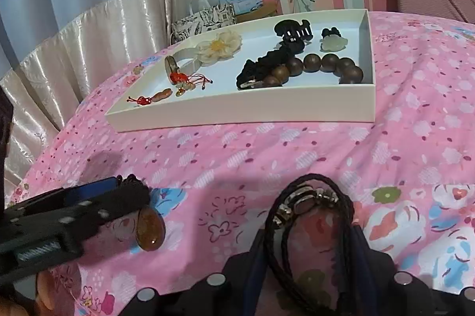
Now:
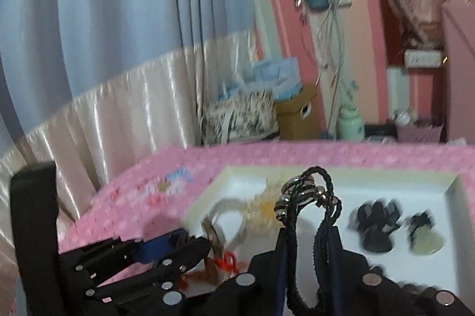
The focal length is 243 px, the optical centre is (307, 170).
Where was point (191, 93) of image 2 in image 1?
[161, 12]
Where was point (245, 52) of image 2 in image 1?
out of view
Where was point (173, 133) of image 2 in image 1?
[146, 46]
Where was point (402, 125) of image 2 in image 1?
hidden
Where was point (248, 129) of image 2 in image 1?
hidden
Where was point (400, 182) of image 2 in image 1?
[319, 21]
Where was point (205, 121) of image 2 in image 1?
[174, 36]
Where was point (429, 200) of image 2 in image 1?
[344, 31]
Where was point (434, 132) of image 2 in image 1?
hidden
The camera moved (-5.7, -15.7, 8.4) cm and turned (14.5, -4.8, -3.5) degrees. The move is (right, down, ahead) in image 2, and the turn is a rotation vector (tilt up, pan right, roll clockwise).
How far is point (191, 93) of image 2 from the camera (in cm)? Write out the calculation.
In image 1: (161, 12)
Lens distortion: too large to triangulate
Depth ~ 60.9 cm
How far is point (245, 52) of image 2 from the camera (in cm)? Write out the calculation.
In image 1: out of view, so can't triangulate
Depth ~ 98.5 cm
